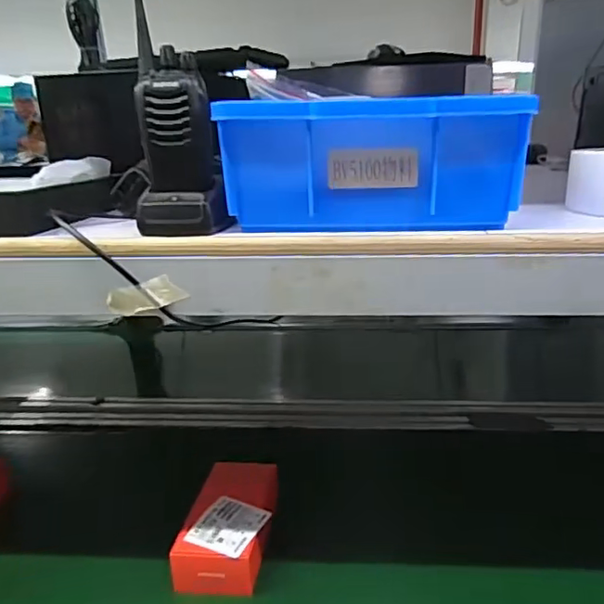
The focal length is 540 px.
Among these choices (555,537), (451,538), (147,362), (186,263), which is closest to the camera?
(186,263)

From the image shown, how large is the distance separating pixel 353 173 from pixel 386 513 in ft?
2.199

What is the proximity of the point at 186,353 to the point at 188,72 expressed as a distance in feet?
4.066

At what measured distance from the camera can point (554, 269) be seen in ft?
1.326

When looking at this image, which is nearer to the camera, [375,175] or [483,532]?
[375,175]

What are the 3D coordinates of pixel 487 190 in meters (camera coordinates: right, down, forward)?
(0.144, -0.086, 0.417)

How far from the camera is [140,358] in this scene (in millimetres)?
1516

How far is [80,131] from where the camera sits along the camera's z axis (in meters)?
1.120

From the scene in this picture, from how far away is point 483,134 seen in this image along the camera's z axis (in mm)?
402

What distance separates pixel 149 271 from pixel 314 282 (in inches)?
5.27

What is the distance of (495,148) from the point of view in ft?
1.328

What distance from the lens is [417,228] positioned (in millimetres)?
429

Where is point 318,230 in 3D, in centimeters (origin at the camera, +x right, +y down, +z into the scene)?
(1.4, -5.8, 44.3)

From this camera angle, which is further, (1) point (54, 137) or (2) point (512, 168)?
(1) point (54, 137)

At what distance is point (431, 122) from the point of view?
402 mm

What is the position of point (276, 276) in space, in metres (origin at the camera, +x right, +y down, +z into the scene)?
(-0.020, -0.021, 0.451)

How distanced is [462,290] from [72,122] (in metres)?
0.940

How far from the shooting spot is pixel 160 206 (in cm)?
44.0

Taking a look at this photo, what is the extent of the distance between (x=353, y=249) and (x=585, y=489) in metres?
0.584

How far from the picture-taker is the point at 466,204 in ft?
1.383

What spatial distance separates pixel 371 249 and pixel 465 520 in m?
0.612

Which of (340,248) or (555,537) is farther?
(555,537)

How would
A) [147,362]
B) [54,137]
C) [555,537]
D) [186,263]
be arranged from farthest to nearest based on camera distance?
1. [147,362]
2. [54,137]
3. [555,537]
4. [186,263]
